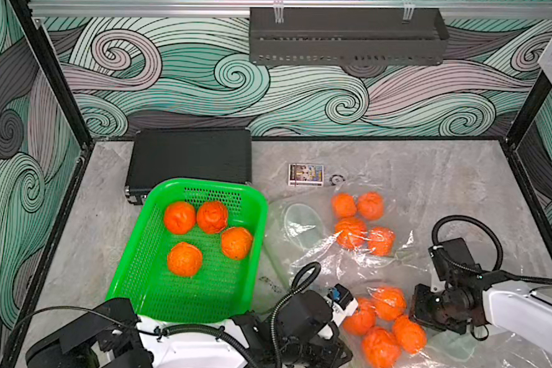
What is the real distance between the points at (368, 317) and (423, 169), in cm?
47.6
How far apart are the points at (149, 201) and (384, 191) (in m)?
0.55
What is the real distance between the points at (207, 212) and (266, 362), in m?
0.43
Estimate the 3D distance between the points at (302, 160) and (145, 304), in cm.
52.5
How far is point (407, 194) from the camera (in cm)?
111.8
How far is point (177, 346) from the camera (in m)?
0.51
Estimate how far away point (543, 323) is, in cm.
52.1
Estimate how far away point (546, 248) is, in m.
1.03
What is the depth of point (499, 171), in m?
1.17
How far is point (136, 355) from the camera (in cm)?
44.8
